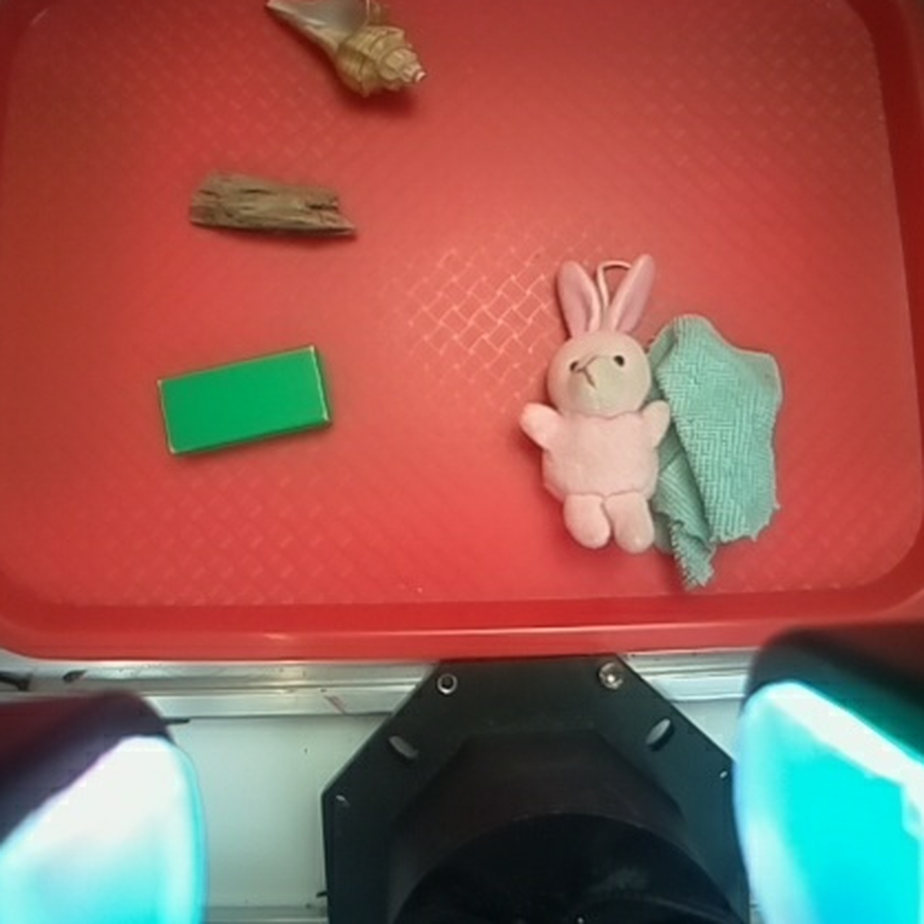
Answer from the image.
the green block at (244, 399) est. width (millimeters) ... 30
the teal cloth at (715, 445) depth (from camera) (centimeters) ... 25.1
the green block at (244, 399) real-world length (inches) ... 2.4
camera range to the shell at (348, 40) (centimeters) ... 27.1
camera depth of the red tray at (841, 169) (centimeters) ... 29.5
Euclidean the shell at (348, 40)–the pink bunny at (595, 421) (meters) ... 0.172
